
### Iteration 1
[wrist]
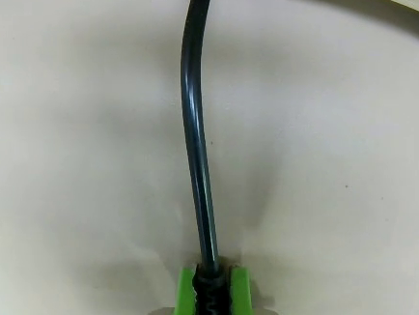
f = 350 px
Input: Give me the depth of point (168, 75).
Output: approximately 14.1 cm
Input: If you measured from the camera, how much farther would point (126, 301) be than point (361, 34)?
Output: approximately 2.4 cm

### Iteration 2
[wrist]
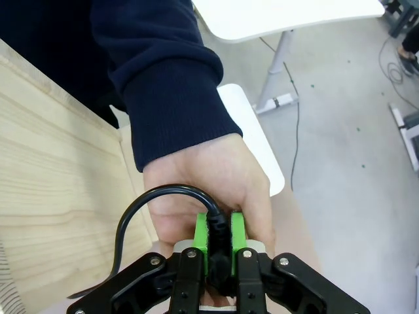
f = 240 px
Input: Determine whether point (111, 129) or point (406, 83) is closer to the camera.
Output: point (111, 129)
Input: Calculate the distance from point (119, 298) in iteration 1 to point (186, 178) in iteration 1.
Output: approximately 7.1 cm
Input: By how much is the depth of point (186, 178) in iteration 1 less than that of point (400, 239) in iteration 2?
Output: 105.7 cm

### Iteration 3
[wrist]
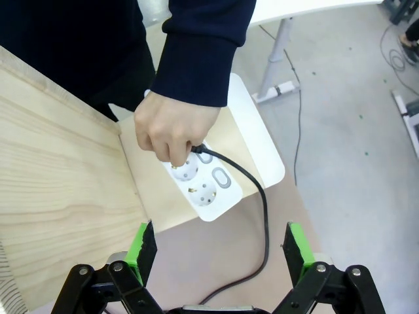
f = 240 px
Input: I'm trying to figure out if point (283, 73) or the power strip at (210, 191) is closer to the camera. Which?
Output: the power strip at (210, 191)
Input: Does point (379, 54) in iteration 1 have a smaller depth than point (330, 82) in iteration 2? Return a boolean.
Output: true
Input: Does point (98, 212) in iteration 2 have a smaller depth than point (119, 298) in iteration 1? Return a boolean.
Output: false
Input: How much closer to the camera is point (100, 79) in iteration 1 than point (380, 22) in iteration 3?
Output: 132.2 cm
